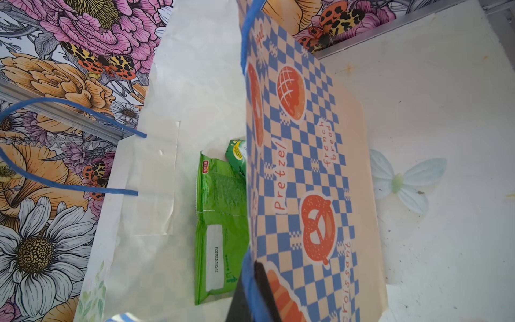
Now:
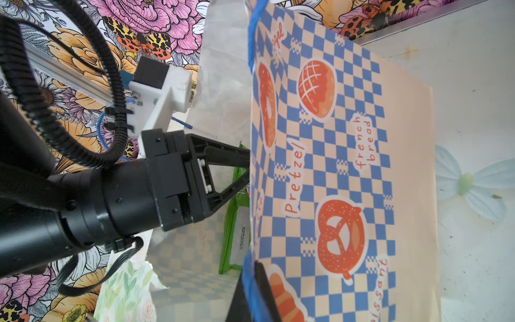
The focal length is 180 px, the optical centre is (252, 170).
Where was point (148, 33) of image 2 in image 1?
[109, 56]
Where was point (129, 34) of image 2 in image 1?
[90, 57]
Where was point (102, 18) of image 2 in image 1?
[60, 43]
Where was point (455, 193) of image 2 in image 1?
[390, 191]
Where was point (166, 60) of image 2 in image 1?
[132, 80]
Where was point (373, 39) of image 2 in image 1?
[322, 56]
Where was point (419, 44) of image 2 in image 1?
[357, 62]
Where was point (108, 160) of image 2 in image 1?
moved
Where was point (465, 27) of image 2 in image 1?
[390, 47]
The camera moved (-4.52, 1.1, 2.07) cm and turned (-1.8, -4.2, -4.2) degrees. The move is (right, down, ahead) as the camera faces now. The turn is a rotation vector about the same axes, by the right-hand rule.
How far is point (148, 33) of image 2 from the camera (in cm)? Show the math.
In image 1: (109, 56)
Lens distortion: small, but non-square pixels can throw off triangulation
Depth by eye ≈ 46.0 cm
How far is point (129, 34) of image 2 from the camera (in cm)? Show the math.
In image 1: (90, 57)
Lens distortion: small, but non-square pixels can throw off triangulation
Depth by eye ≈ 46.6 cm
